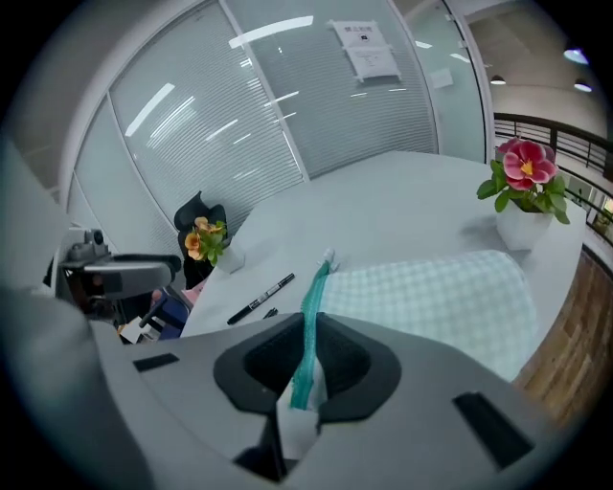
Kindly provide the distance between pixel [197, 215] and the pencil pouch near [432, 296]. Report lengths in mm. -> Pixel [197, 215] and the pencil pouch near [432, 296] sit about 1059 millimeters from each other.
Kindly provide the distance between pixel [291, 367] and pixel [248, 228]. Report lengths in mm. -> Pixel [291, 367] and pixel [248, 228] sit about 580 millimeters from each other.
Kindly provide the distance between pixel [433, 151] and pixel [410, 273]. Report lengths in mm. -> Pixel [433, 151] and pixel [410, 273] sit about 1308 millimeters from each other.
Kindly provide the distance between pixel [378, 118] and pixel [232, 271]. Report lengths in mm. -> Pixel [378, 118] and pixel [232, 271] sit about 1127 millimeters from each other.
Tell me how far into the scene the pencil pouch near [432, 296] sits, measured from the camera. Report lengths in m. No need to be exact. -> The estimated depth of the pencil pouch near [432, 296] from the camera is 0.13 meters.
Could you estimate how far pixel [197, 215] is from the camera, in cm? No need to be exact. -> The depth of pixel [197, 215] is 75 centimeters.
